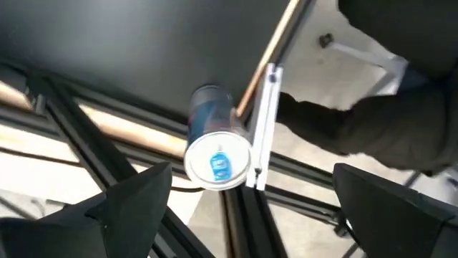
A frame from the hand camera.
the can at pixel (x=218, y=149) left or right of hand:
left
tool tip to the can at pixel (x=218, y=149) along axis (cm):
6
